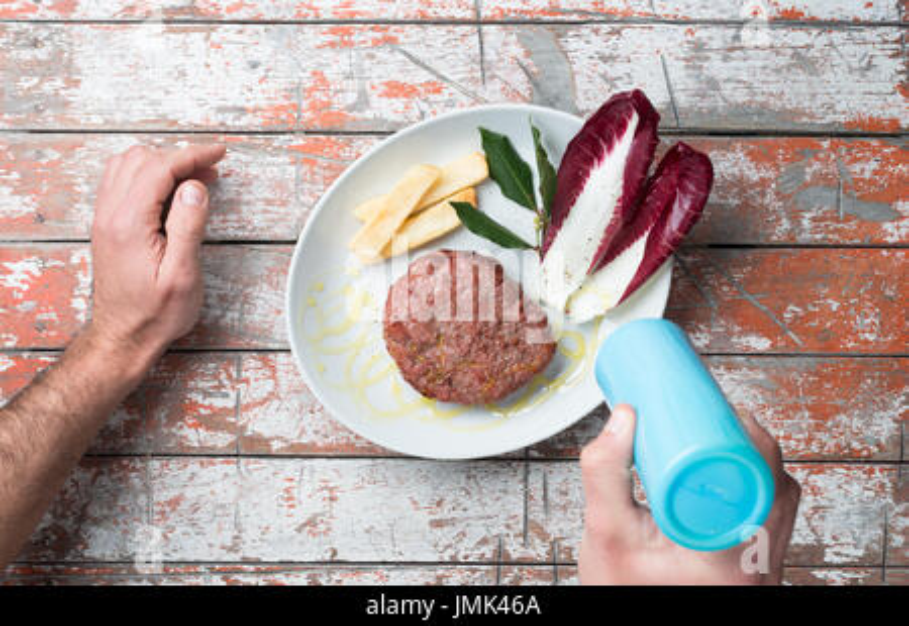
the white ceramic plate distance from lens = 80.6 cm
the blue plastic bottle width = 6.3 cm
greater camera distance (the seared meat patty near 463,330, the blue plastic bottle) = the seared meat patty
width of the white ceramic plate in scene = 28.4 cm
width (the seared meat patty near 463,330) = 10.8 cm
